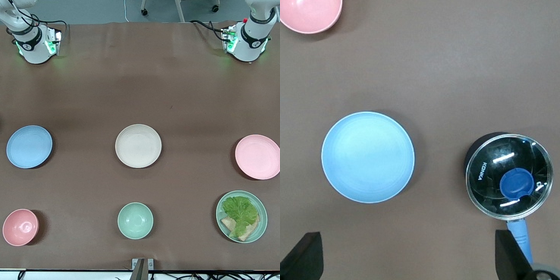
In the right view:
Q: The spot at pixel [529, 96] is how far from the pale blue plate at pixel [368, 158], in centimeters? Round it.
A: approx. 37 cm
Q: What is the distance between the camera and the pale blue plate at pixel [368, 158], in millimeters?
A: approx. 626 mm
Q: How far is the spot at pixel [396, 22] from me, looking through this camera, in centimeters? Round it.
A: approx. 60 cm
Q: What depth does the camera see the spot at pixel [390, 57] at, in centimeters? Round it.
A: approx. 62 cm
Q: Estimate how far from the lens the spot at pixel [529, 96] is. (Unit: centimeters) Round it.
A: approx. 62 cm
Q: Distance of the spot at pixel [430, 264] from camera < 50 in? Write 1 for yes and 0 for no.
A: 1
